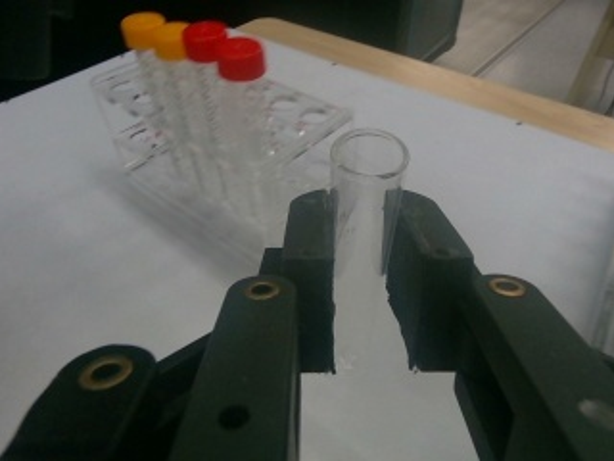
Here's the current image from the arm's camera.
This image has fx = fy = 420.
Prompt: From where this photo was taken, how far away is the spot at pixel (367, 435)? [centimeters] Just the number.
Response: 18.8

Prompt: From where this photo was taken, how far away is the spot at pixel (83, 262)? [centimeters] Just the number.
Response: 26.4

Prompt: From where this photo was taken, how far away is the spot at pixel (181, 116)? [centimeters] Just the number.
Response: 23.4

